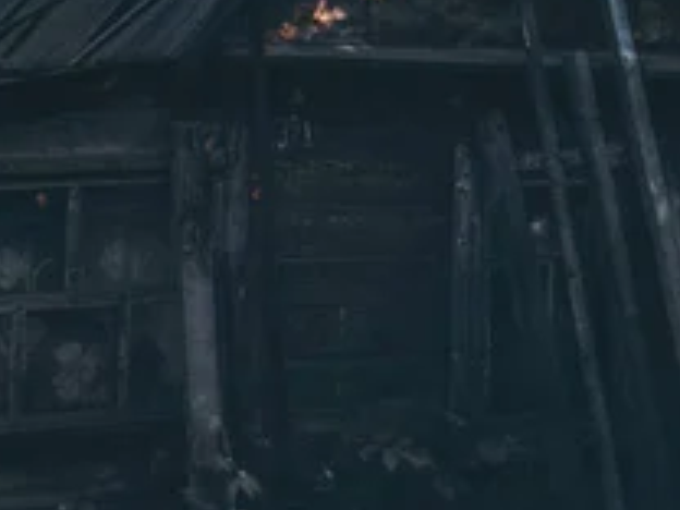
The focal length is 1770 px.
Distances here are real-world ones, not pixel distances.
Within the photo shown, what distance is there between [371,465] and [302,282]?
99 cm

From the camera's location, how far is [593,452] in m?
8.95

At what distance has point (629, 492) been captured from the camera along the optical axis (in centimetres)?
896

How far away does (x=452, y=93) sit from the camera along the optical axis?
920 cm

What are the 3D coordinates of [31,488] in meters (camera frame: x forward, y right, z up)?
(8.51, -1.46, -1.10)

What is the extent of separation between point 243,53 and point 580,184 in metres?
2.02

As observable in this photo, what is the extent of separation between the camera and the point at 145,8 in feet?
29.2

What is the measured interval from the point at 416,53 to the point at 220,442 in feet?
7.21

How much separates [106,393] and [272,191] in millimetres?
1268

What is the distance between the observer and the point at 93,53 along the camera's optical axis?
8.51 meters

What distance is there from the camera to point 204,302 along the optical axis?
8455mm

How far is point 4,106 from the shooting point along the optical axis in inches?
328

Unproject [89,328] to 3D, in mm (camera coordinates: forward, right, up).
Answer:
(8581, -1200, -350)

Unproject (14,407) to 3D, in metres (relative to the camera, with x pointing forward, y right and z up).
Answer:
(8.36, -1.52, -0.71)

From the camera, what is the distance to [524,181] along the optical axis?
367 inches

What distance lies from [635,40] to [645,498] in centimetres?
257

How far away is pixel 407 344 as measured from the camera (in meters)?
9.21

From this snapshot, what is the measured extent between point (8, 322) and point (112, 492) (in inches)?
39.2
